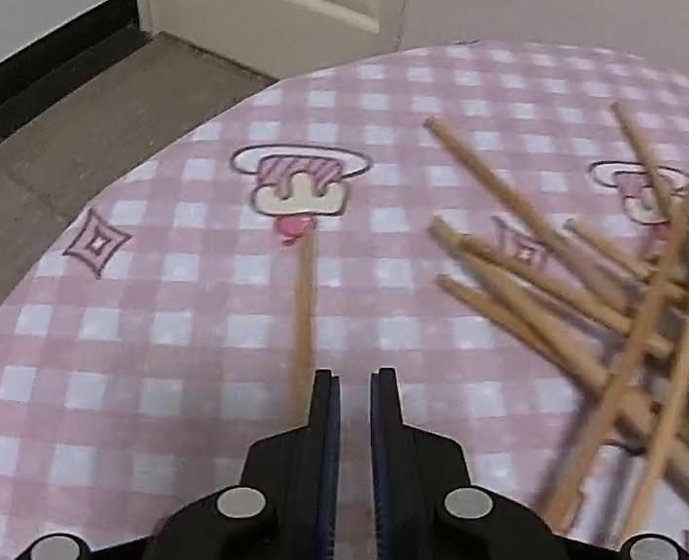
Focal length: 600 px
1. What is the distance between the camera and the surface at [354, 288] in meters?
0.198
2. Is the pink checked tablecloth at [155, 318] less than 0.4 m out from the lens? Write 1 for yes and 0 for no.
1
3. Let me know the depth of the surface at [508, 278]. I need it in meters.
0.201
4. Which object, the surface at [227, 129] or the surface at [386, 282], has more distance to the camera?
surface at [227, 129]
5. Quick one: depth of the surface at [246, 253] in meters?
0.203
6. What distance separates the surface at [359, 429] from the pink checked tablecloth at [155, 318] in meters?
0.072
